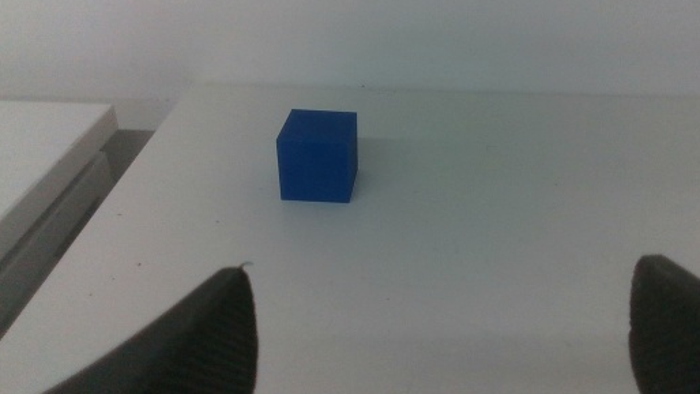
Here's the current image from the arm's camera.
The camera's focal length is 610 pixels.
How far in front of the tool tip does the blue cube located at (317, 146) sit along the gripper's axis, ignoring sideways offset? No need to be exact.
30 cm more.
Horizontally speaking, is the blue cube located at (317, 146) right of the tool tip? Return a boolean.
False
